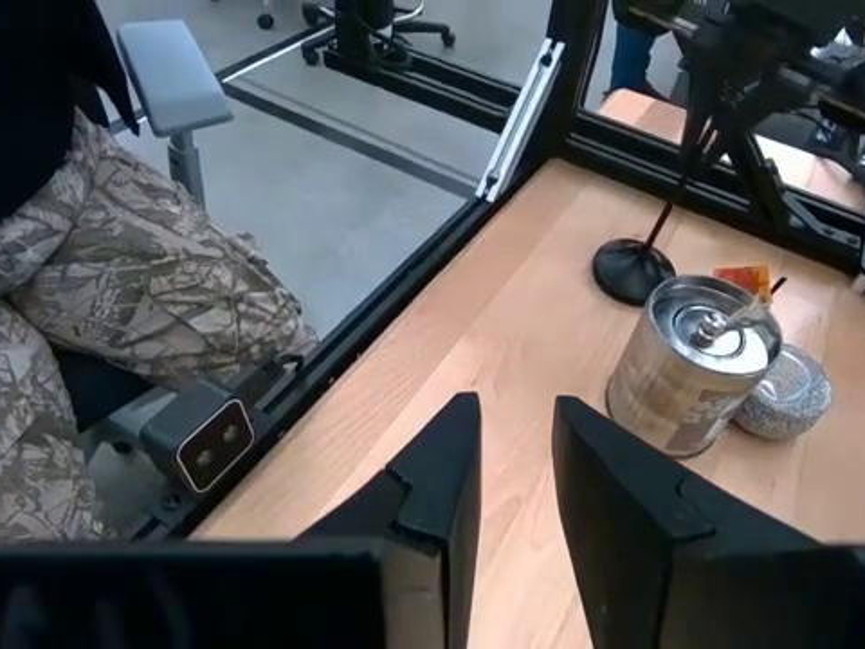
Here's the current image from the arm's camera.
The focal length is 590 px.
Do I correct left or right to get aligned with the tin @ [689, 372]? right
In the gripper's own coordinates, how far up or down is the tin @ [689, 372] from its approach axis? 7.9 centimeters down
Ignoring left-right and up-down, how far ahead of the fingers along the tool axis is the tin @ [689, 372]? about 18.5 centimeters
